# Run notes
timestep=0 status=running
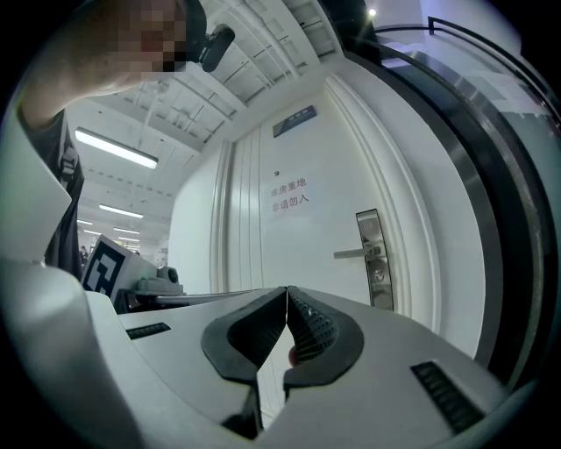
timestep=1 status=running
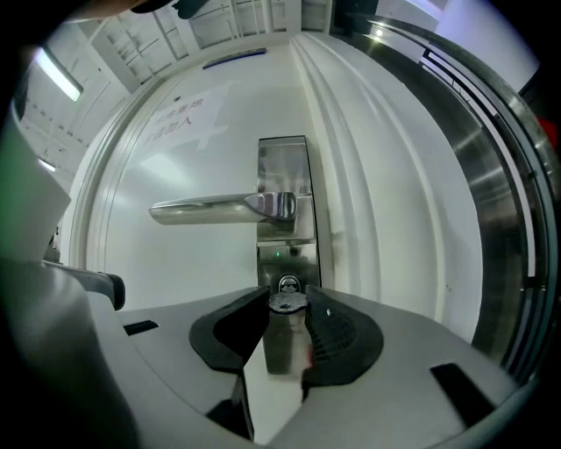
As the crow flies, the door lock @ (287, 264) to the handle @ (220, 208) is 8 centimeters.
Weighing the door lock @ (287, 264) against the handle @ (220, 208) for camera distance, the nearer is the handle.
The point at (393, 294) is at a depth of 9 centimeters.
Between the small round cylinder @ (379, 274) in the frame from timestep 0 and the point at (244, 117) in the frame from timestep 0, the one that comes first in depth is the small round cylinder @ (379, 274) in the frame from timestep 0.
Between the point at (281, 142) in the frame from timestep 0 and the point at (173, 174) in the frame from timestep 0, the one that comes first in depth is the point at (281, 142) in the frame from timestep 0.
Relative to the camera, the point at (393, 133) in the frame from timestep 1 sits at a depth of 11 centimeters.
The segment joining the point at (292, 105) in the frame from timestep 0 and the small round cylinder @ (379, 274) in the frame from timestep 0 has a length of 103 centimeters.
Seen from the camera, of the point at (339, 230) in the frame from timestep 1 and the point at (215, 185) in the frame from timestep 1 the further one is the point at (215, 185) in the frame from timestep 1.
